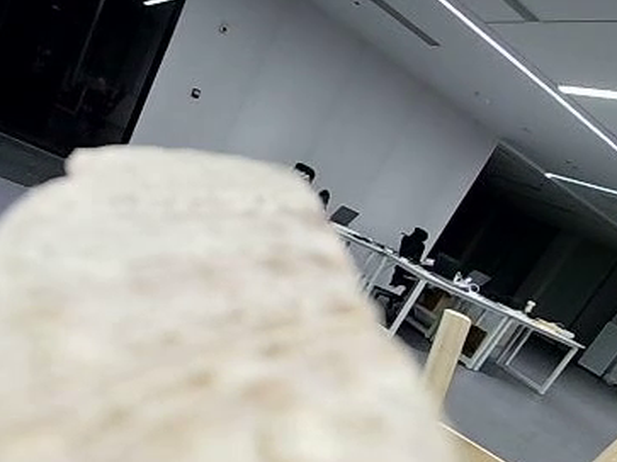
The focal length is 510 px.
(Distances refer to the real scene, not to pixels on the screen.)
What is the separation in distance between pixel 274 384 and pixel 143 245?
26mm

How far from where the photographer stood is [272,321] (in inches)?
2.37

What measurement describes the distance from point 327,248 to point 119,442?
0.04 metres

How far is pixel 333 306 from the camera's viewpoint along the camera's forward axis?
65 mm

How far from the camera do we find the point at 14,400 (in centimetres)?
4.5

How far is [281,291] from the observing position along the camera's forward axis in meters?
0.07

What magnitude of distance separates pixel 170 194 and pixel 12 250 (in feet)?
0.08

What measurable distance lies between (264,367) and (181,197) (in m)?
0.03

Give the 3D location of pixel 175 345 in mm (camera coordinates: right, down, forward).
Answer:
(-14, 12, 54)

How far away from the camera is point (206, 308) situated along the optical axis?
0.06 m

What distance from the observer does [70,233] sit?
0.209 ft

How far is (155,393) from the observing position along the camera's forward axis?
0.159 ft

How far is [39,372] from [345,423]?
3.2cm

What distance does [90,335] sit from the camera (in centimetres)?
5.2

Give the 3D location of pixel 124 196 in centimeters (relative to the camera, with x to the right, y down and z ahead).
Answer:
(-2.6, -0.5, 7.2)

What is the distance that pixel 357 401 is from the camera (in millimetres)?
53

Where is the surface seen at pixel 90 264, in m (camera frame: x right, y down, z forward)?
(-0.027, 0.004, 0.061)
